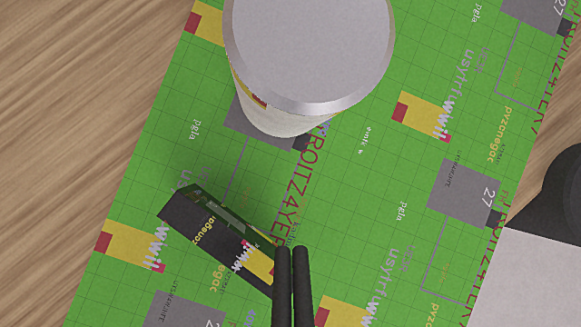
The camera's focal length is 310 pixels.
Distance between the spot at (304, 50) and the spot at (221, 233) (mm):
113 mm
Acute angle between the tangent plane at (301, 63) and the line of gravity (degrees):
90°
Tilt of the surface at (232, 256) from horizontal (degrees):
0°
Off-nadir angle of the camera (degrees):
6°
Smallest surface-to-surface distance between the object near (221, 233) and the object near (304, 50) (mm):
59 mm
